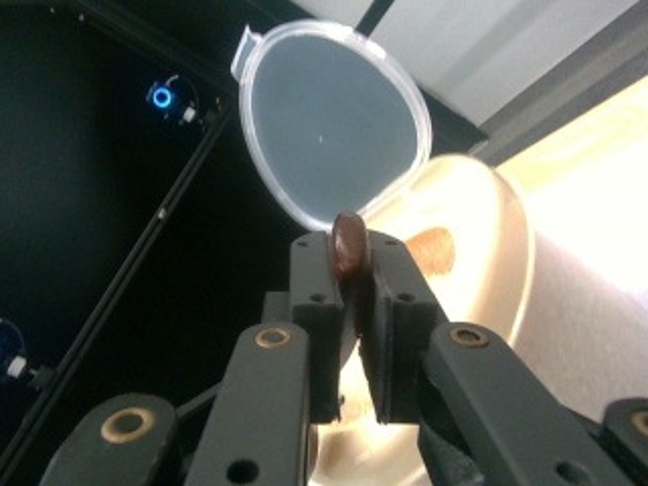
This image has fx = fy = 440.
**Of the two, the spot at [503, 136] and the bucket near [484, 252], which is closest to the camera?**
Between the spot at [503, 136] and the bucket near [484, 252], the one more in the foreground is the bucket near [484, 252].

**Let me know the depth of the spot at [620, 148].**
The spot at [620, 148] has a depth from the camera of 38.5 cm.

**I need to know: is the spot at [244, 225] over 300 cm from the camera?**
no

